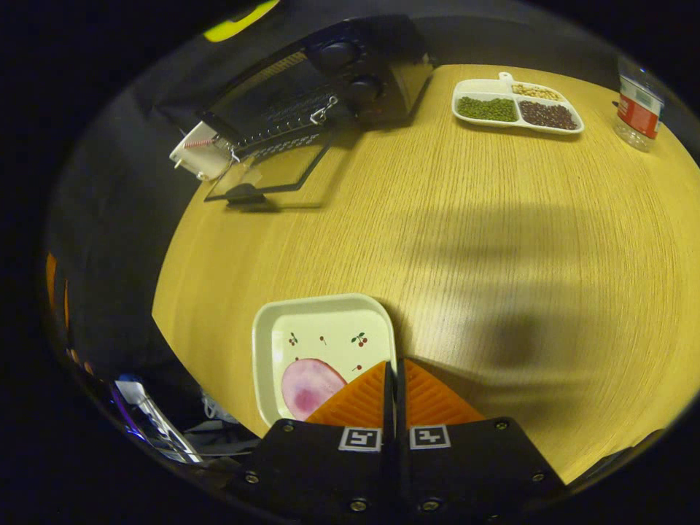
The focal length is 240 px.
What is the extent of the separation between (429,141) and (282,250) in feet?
0.68

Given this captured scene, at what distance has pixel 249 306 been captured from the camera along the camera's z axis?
250 millimetres

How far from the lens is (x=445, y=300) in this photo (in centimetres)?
14.9

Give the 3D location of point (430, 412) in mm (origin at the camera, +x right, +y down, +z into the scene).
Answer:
(31, 74, 77)

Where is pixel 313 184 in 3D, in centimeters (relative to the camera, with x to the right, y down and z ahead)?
(-4.8, -10.8, 26.9)

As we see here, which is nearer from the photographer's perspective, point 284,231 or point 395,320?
point 395,320

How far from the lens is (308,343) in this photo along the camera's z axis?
0.610 feet

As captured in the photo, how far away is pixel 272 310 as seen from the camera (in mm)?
204

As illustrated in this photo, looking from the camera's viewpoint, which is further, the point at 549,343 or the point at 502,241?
the point at 502,241

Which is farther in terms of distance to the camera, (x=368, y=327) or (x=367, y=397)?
(x=368, y=327)

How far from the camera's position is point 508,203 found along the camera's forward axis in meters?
0.14

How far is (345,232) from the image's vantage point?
0.21 m

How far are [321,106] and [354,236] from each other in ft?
0.98

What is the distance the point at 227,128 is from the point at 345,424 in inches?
19.34

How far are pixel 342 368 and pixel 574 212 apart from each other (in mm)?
230

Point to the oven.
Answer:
(331,76)

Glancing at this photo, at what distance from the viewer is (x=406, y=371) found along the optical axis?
11.9 centimetres

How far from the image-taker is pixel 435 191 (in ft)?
0.60
